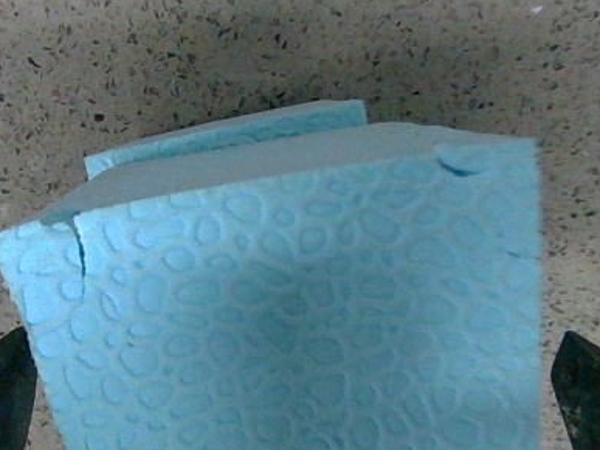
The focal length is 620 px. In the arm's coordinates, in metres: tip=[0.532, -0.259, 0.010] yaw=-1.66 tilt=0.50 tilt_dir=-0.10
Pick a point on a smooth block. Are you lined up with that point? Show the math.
Smooth block: pixel (282, 329)
Going straight down, the gripper lands at: (294, 354)
Gap right in the image ~ -0.006 m
Gap up in the image ~ 0.010 m
Image right, in the arm's axes = (cos(yaw), sin(yaw)) = (cos(-1.66), sin(-1.66)) = (-0.089, -0.996)
Image up, in the arm's axes = (-sin(yaw), cos(yaw)) = (0.996, -0.089)
Move = gap right * image right + gap up * image up = -0.006 * (-0.089, -0.996) + 0.010 * (0.996, -0.089) = (0.010, 0.005) m
Goal = tip + move = (0.532, -0.259) + (0.010, 0.005) = (0.542, -0.254) m
Length of the move = sqrt(0.010**2 + 0.005**2) = 0.011 m
Lined up (within 0.02 m)? 0.011 < 0.02, so yes
